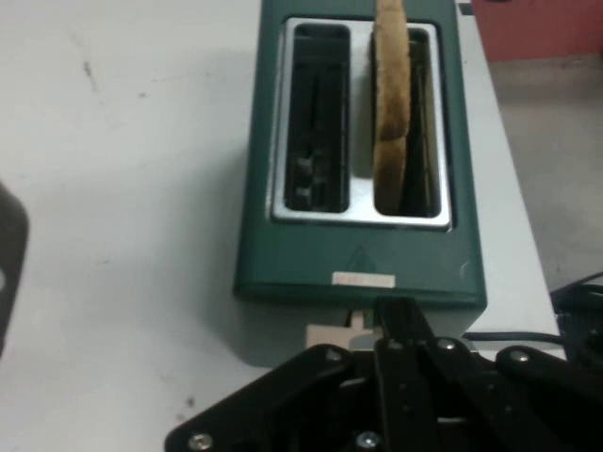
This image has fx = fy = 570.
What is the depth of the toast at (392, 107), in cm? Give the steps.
Real span: about 1.6 cm
Edge pixels: (376, 107), (410, 107)
Span in pixels = 410 - 376 = 34 px
Depth = focal length * real span / span in pixels = 570 * 1.6 / 34 = 26.8 cm
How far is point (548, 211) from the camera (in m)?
1.19
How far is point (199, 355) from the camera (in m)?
0.42
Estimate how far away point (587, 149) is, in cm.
126.4
